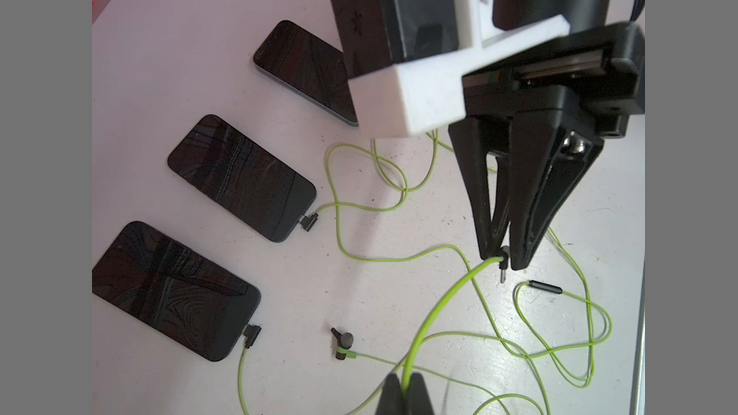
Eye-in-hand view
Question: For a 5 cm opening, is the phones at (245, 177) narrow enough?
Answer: No.

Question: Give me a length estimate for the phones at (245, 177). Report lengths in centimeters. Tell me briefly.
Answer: It's 15.0 cm long.

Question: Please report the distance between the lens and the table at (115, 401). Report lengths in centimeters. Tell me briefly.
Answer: 26.1 cm from the camera.

